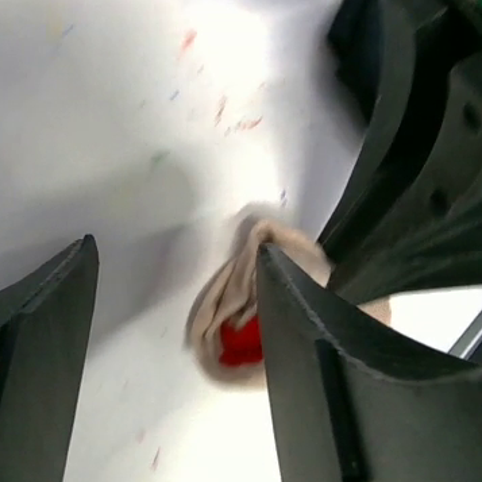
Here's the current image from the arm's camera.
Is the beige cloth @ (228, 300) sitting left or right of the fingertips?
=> The beige cloth? right.
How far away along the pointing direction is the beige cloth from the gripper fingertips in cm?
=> 0.8 cm.
